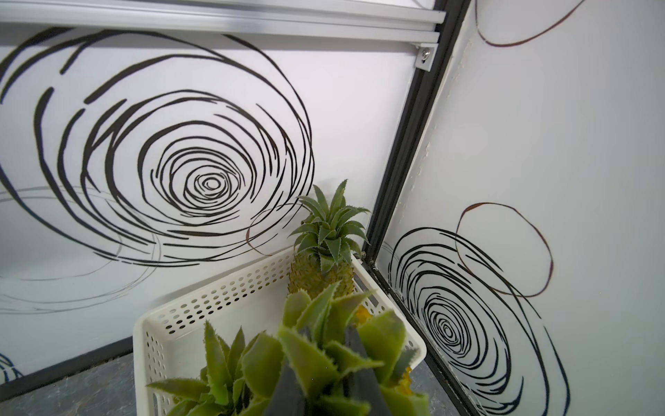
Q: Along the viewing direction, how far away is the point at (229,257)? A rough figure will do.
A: 40 cm.
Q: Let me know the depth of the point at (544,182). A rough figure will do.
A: 25 cm.
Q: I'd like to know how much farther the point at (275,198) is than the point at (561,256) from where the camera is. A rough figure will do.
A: 12 cm.
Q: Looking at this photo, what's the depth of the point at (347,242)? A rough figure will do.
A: 31 cm.
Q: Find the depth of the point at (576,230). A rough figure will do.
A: 24 cm.
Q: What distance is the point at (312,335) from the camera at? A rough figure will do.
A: 8 cm.
